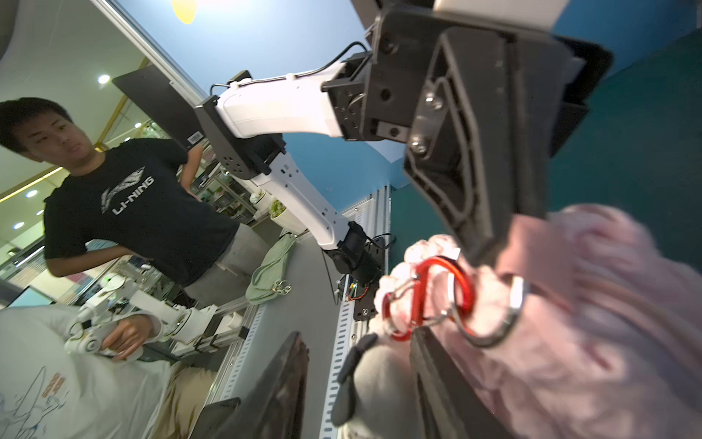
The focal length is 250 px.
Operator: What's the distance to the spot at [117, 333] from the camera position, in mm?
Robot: 735
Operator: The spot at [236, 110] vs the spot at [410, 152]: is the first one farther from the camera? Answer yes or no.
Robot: Yes.
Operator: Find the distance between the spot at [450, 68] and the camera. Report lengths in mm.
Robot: 86
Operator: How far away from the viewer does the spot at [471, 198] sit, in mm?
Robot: 70
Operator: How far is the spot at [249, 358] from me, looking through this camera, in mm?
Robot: 699
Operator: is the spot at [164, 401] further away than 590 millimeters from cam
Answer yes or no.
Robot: Yes.
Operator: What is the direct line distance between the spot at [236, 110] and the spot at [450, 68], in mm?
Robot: 317
